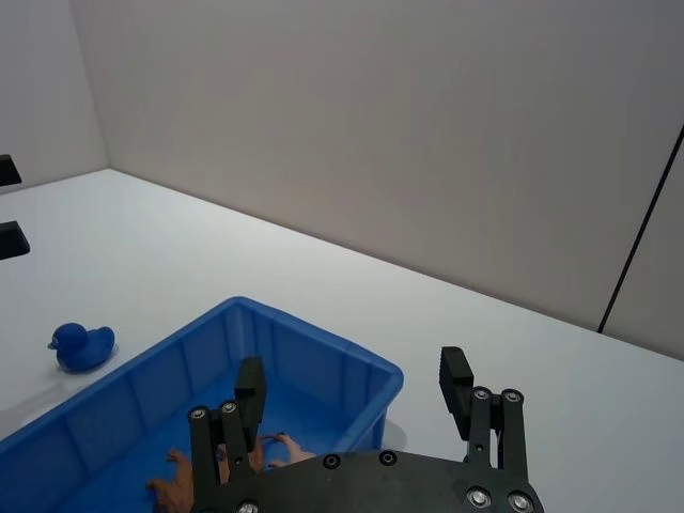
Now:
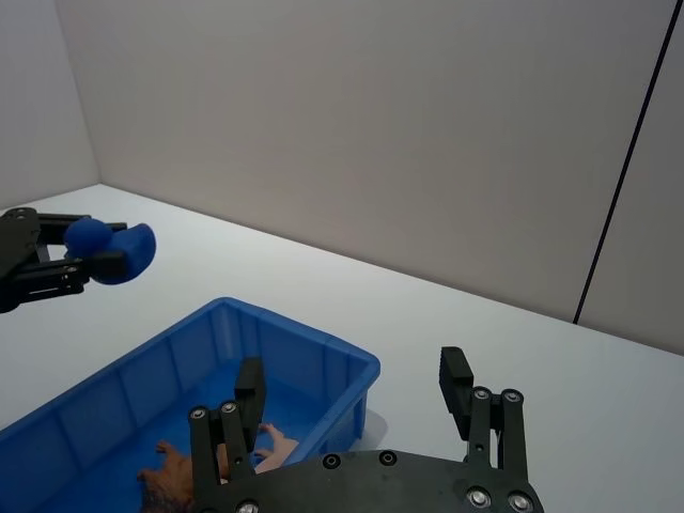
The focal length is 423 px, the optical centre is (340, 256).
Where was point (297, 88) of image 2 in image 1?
[317, 77]
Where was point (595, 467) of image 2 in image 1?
[628, 492]
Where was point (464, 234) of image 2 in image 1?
[487, 236]
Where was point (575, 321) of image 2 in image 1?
[600, 330]
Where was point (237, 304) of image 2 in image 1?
[252, 304]
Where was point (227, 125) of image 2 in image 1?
[241, 113]
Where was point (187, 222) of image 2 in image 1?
[197, 213]
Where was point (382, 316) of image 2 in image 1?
[399, 319]
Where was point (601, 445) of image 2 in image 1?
[633, 467]
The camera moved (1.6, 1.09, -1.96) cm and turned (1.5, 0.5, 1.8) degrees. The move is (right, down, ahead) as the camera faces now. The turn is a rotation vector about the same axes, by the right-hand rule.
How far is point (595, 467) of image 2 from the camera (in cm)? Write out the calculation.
Match in image 1: (628, 492)
Lens distortion: small
Corrected for the turn = (628, 492) rotated by (-1.5, -0.5, -1.8) degrees = (634, 496)
Parallax in x = 634 - 595 = 39 px
Pixels from centre = 634 - 340 = 294 px
Depth = (focal length · move right - pixels from centre · move ahead) / parallax = (423 · 1.6 - 294 · (-1.96)) / 39 = (676.8 - (-576.24)) / 39 = 1253.04 / 39 = 32.1 cm
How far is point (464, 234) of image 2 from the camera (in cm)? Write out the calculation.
Match in image 1: (487, 236)
Lens distortion: small
Corrected for the turn = (487, 236) rotated by (-1.5, -0.5, -1.8) degrees = (482, 243)
Parallax in x = 482 - 464 = 18 px
Pixels from centre = 482 - 340 = 142 px
Depth = (focal length · move right - pixels from centre · move ahead) / parallax = (423 · 1.6 - 142 · (-1.96)) / 18 = (676.8 - (-278.32)) / 18 = 955.12 / 18 = 53.1 cm
